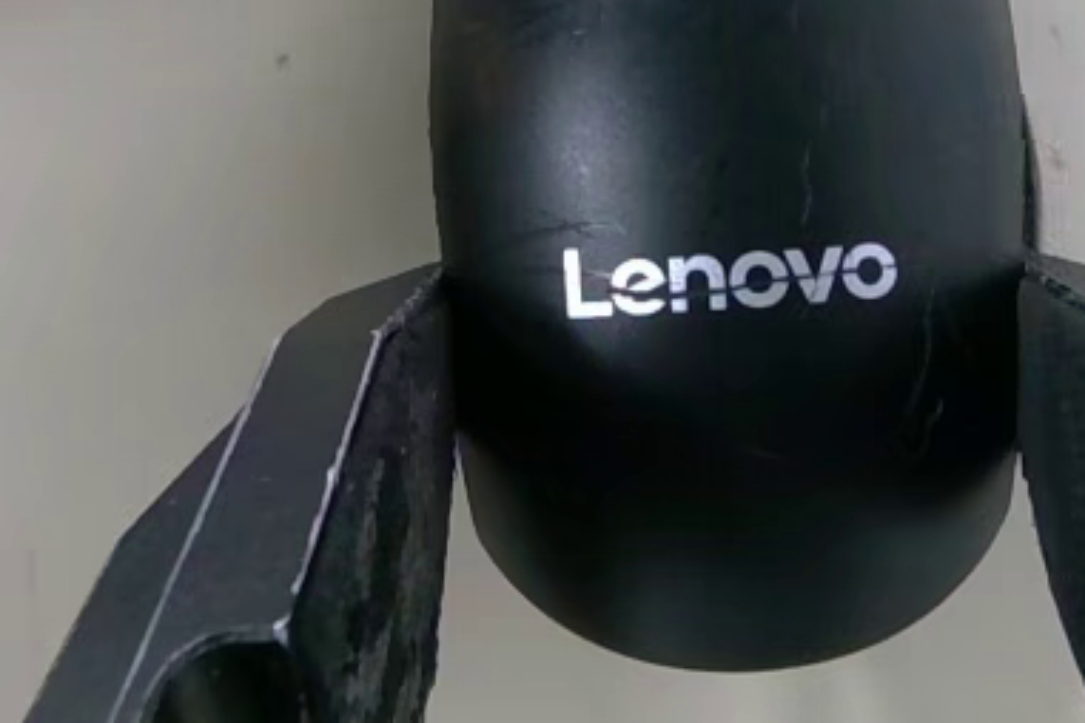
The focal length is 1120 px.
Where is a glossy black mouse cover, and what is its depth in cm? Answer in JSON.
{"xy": [724, 86], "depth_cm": 8.9}
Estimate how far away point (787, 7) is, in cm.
9.1
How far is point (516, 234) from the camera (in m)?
0.09
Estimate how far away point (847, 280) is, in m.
0.09
